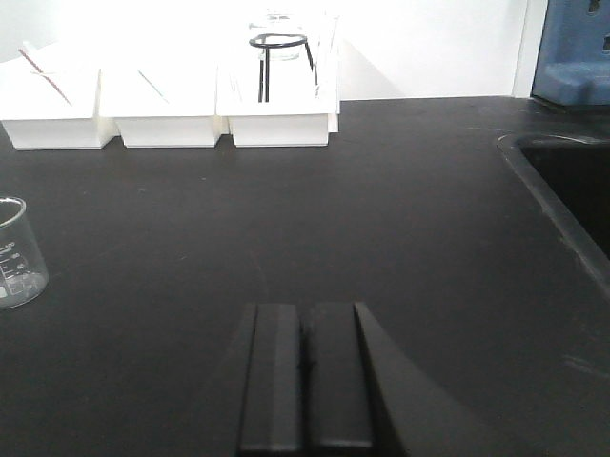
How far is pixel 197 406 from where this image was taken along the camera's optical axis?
8.0 centimetres

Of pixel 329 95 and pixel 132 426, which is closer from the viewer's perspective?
pixel 132 426

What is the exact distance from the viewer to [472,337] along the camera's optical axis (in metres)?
0.34

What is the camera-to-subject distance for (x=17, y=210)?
15.64 inches

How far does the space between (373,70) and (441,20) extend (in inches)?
5.39

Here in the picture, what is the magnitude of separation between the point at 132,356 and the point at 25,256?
134 mm

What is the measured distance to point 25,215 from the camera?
0.39 m

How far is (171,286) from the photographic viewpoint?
16.12 inches

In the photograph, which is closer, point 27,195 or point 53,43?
point 27,195

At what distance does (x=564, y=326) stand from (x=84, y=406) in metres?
0.34

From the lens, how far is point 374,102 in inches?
33.63

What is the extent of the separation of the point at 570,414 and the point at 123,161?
58.5 cm

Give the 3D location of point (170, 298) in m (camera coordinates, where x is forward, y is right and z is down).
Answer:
(0.394, -0.112, 0.072)

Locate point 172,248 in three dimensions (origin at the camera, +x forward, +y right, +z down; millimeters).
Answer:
(459, -128, 36)

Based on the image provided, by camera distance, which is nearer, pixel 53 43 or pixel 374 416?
pixel 374 416

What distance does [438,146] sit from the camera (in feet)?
2.17

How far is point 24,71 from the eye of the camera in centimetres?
70.6
